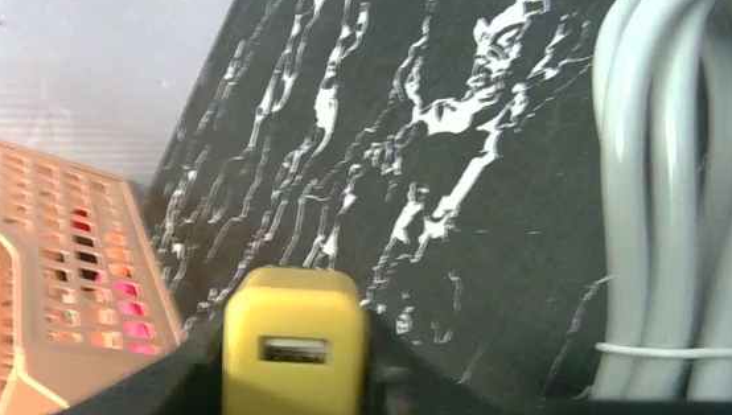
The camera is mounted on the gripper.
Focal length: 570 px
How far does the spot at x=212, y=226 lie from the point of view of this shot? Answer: 32.9 cm
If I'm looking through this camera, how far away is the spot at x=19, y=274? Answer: 28.8 cm
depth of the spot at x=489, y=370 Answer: 16.4 cm
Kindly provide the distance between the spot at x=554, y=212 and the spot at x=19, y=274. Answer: 26.8 cm
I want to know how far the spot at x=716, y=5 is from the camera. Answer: 14.7 cm
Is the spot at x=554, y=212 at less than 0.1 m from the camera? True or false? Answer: False
